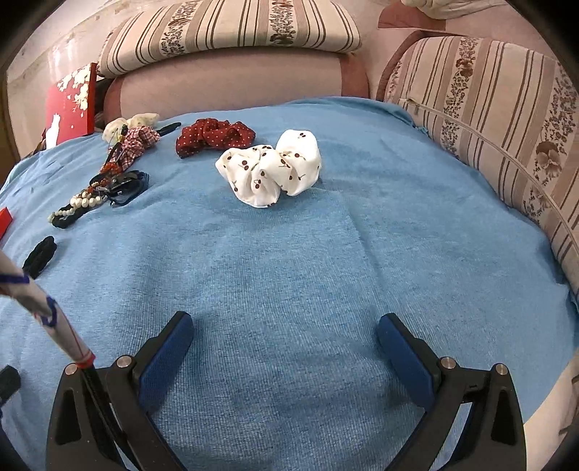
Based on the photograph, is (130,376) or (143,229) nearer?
(130,376)

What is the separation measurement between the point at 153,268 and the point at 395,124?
513mm

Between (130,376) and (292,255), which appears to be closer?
(130,376)

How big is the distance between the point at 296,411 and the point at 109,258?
0.529 ft

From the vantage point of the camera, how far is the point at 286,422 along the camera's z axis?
0.077 m

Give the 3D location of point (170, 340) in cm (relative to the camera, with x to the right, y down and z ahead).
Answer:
(-4.8, 3.8, 7.7)

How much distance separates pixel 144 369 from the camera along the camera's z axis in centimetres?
5.7

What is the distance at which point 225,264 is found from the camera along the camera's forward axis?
0.445ft

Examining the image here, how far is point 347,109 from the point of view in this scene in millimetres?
429

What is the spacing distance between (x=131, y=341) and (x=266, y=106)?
526mm

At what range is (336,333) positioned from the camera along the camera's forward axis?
108 millimetres

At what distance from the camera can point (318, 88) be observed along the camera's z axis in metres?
0.475

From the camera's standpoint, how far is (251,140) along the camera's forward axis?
0.247 m

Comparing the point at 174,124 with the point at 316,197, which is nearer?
the point at 316,197

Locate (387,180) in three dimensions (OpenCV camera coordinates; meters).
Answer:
(0.107, -0.073, 0.211)

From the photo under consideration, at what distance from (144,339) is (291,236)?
0.116 metres

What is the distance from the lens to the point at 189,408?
7.7cm
